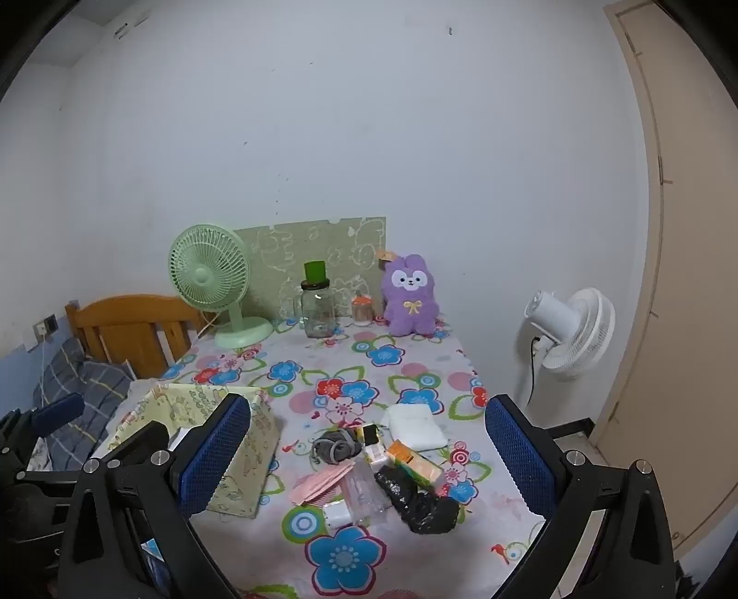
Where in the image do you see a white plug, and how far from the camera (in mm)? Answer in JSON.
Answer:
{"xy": [337, 513], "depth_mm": 255}

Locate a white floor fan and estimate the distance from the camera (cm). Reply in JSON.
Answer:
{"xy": [571, 331], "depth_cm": 62.9}

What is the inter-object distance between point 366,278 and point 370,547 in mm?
666

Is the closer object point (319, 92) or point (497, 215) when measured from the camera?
point (319, 92)

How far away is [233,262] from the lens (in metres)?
0.565

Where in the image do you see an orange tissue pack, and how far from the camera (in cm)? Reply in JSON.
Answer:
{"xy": [413, 460], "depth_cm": 28.5}

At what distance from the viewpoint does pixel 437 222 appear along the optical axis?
73.2 centimetres

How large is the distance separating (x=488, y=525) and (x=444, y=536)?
52 mm

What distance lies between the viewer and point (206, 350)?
65.4 centimetres

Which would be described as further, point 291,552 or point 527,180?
point 527,180

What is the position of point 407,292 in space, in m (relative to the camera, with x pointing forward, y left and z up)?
(0.685, -0.099, 0.057)

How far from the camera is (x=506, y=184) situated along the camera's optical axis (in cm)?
68.1

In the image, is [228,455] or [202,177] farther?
[202,177]

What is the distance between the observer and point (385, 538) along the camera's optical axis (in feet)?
0.773

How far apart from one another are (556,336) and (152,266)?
1.288 meters

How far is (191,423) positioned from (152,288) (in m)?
0.690

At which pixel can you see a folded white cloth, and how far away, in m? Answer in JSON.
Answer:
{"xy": [415, 426], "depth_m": 0.371}

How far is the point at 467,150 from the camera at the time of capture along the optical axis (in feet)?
2.135

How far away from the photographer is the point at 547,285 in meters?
0.790

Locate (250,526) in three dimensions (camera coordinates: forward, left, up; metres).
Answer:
(0.243, 0.135, -0.246)

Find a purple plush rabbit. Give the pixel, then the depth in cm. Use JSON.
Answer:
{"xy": [411, 296], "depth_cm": 68.2}

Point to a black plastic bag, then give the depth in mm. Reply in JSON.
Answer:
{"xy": [415, 497], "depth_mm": 251}

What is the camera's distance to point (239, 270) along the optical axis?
1.899ft
